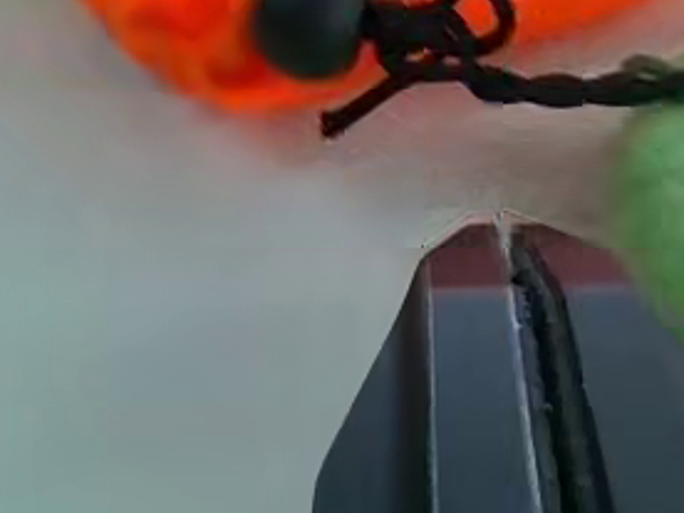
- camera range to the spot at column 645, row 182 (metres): 0.129
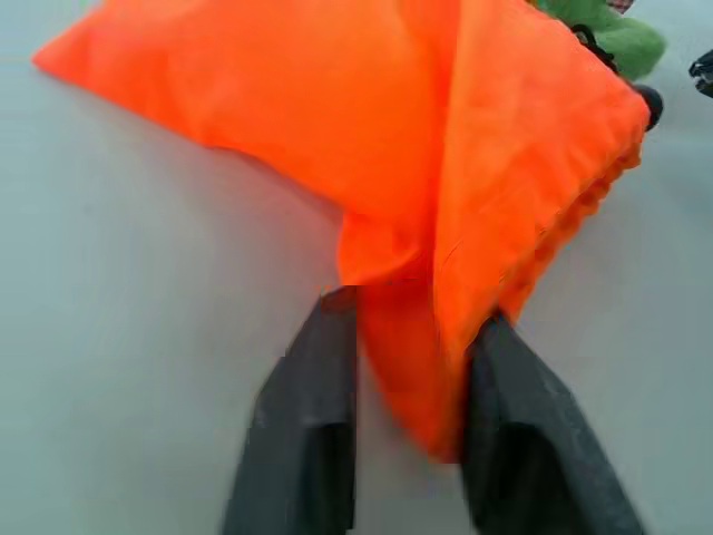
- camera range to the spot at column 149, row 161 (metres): 0.128
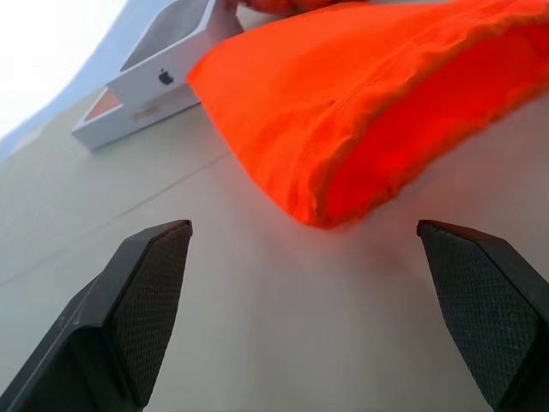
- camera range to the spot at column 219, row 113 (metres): 0.197
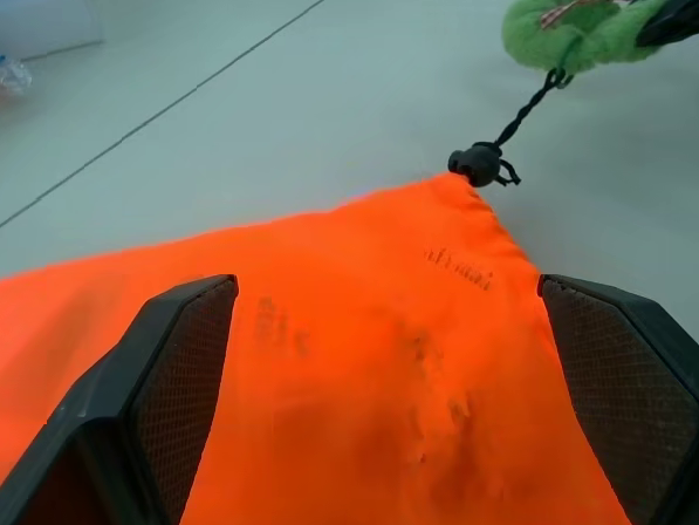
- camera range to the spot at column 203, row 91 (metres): 0.268
